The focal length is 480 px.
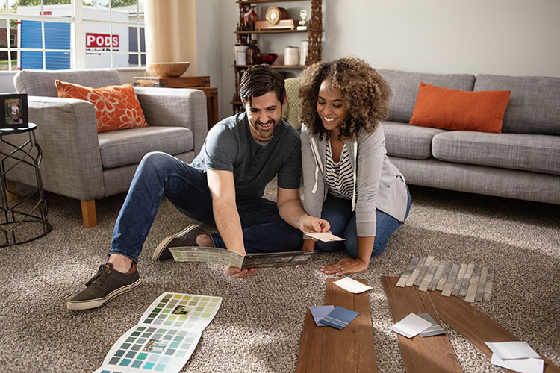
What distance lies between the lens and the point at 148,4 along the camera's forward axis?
412 cm

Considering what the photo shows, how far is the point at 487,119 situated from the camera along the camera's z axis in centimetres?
306

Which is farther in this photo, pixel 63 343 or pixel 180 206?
pixel 180 206

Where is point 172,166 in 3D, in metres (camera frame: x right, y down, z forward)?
(-0.42, -0.08, 1.88)

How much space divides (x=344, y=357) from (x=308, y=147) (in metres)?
0.86

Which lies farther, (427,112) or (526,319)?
(427,112)

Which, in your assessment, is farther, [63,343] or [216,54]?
[216,54]

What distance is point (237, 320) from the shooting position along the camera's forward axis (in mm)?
1598

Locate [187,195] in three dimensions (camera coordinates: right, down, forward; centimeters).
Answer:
(-39, 4, 200)

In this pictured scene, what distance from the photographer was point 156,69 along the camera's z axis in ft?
12.6

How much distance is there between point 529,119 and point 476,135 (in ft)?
1.64

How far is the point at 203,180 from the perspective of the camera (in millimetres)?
2029

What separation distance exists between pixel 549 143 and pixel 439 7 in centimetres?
166

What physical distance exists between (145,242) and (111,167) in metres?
0.55

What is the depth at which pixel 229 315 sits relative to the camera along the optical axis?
5.35ft

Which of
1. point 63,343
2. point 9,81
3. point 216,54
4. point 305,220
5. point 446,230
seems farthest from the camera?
point 216,54

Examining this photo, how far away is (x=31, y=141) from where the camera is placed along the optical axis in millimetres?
2375

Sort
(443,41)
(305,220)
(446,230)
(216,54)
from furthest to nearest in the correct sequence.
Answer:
(216,54), (443,41), (446,230), (305,220)

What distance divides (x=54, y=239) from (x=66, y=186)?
0.31 meters

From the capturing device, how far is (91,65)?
160 inches

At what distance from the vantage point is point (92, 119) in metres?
2.41

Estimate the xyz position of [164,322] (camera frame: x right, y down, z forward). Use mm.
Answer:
(-369, 436, 1540)

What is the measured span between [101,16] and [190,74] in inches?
36.1
